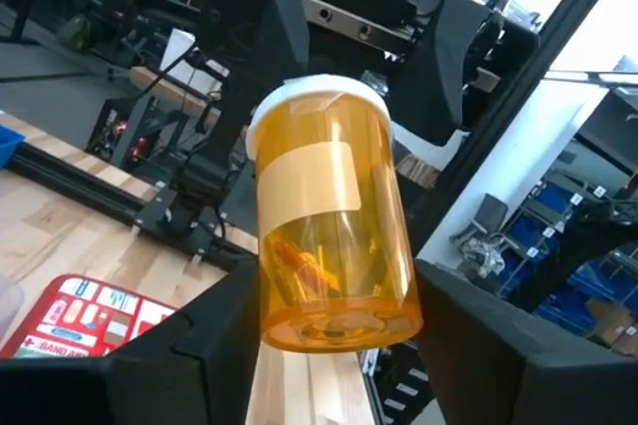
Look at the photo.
Find the gripper displacement, left-right and up-down in the camera view, that aligns it with the orange pill bottle near (330,224). (Unit: millimetres) No need to be exact.
left by 4 mm, then up by 20 mm
Camera-to-orange pill bottle near (330,224) range in millimetres? No need to be exact.
92 mm
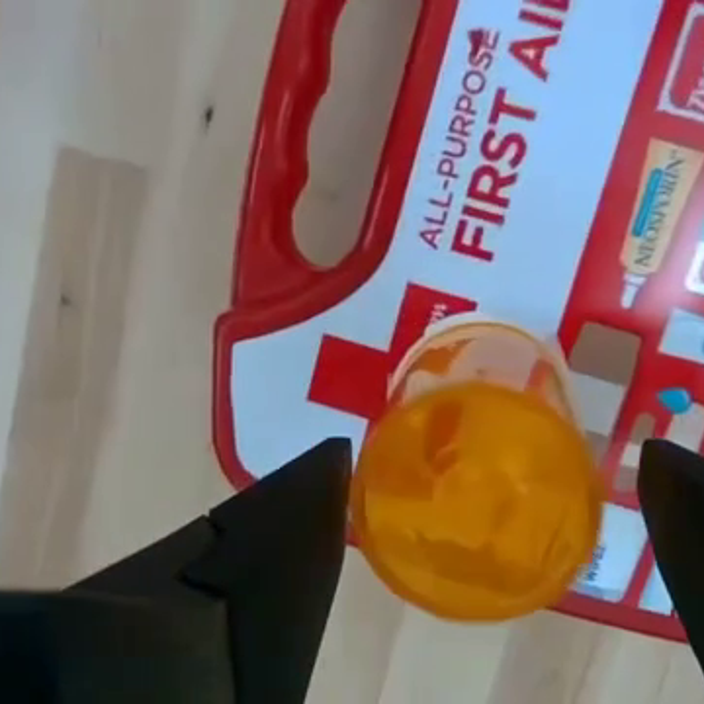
Camera-to-upright orange pill bottle near (476,495) range in millimetres? No need to be exact.
94 mm
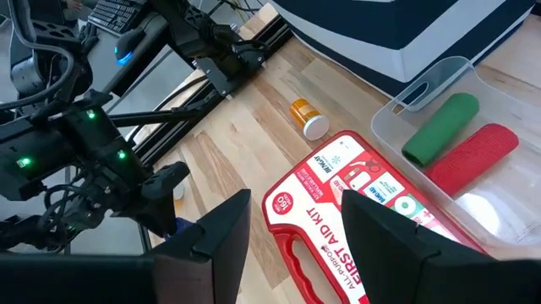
Camera-to-first-aid case near (318,214) range in millimetres? No need to be exact.
324 mm
